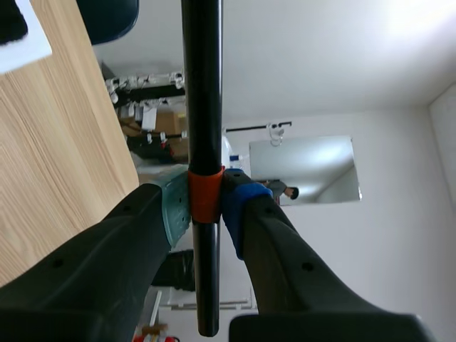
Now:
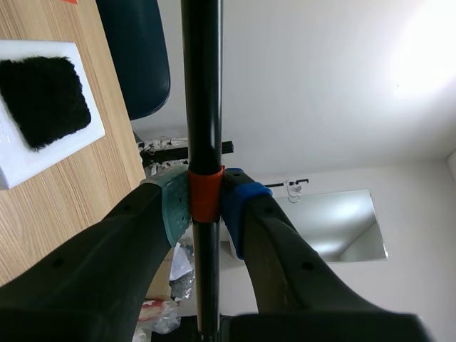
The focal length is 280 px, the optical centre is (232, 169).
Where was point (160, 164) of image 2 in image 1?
[138, 103]
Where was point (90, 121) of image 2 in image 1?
[26, 32]
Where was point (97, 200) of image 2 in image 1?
[57, 135]
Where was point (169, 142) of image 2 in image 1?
[147, 79]
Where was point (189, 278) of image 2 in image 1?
hidden
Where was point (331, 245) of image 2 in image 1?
[310, 188]
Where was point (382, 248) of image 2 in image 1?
[357, 190]
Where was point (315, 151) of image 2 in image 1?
[300, 93]
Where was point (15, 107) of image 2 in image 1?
out of view
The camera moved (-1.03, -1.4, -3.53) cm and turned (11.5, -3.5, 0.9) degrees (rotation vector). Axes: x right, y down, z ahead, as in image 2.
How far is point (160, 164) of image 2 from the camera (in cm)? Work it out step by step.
In image 1: (138, 103)
Lens distortion: small
Corrected for the turn = (138, 103) rotated by (-11.5, 3.5, -0.9) degrees = (158, 162)
Shift in x = 158 − 160 = -2 px, too small to triangulate
Depth ≈ 206.7 cm
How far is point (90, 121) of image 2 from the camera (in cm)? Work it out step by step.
In image 1: (26, 32)
Lens distortion: small
Corrected for the turn = (26, 32) rotated by (-11.5, 3.5, -0.9) degrees = (63, 103)
Shift in x = 63 − 90 = -27 px
Pixels from centre = 63 − 232 = -169 px
Depth = (focal length × move right − pixels from centre × move ahead) / shift = (280 × (-1.03) − (-169) × (-3.53)) / (-27) = (-288.4 − 596.57) / (-27) = -884.97 / (-27) = 32.8 cm
